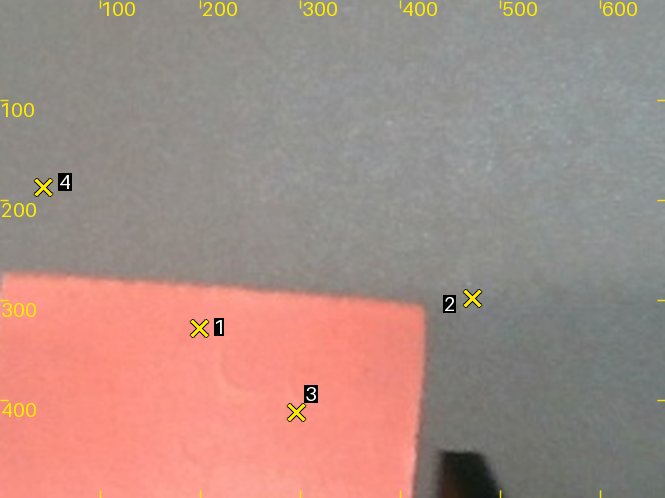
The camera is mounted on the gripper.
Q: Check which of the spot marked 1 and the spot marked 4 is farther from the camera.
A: the spot marked 4
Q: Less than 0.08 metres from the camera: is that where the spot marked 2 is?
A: nope
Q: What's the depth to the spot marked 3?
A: around 0.129 metres
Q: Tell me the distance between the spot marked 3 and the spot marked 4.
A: around 0.077 metres
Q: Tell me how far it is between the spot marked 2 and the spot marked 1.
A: around 0.087 metres
